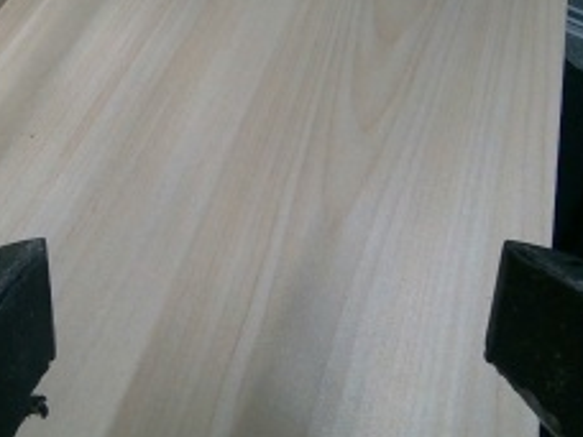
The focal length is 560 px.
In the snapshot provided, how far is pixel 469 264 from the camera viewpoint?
175mm

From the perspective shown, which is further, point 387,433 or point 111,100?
point 111,100

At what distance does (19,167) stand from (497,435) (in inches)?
5.93

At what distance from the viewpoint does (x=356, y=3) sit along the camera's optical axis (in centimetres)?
21.8

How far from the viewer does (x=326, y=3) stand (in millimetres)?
214

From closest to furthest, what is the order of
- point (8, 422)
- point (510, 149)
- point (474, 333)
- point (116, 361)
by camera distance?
point (8, 422) < point (116, 361) < point (474, 333) < point (510, 149)

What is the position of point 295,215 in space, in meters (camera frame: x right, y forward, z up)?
(0.001, 0.168, 0.001)

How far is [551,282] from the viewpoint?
77 mm

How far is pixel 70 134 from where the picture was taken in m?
0.162

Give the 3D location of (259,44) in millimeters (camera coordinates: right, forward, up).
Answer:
(-12, 197, 61)

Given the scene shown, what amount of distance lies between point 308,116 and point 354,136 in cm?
1.7

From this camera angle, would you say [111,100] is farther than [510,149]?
No

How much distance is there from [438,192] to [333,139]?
38 millimetres

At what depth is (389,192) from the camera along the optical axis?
0.591ft

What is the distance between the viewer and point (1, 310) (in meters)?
0.070

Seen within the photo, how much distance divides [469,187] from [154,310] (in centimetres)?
10.9

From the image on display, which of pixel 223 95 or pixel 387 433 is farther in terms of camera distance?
pixel 223 95

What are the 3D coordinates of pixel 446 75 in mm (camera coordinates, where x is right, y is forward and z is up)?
(55, 211, 52)

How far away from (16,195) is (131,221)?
33 mm

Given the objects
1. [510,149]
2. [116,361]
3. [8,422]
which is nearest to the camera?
[8,422]

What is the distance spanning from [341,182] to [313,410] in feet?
0.231

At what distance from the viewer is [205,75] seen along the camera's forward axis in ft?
0.605

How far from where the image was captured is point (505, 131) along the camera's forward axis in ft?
0.670
